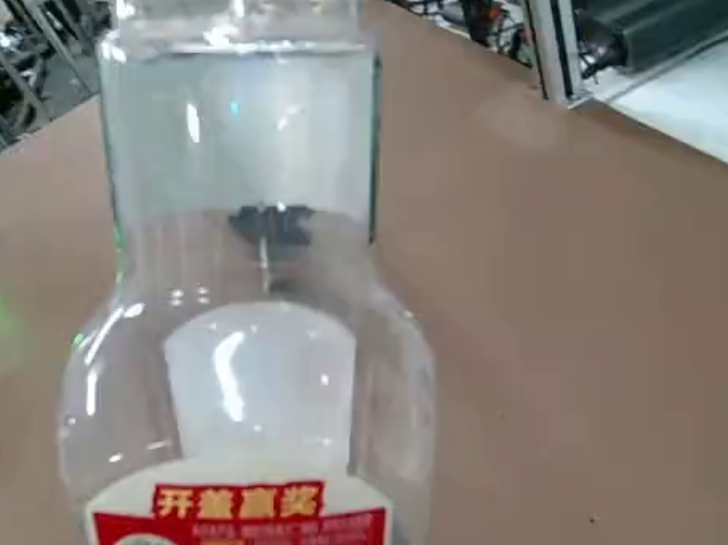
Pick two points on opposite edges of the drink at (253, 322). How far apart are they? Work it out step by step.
True size ≈ 5.9 cm
Edge pixels: (93, 322), (413, 322)
Size in pixels = 413 − 93 = 320 px
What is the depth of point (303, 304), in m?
0.10
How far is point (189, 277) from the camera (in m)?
0.11
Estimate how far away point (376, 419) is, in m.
0.10
